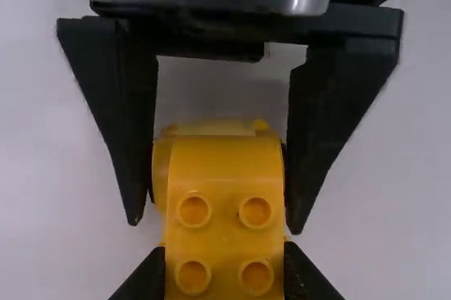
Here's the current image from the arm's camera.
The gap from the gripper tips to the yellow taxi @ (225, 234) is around 1.6cm.
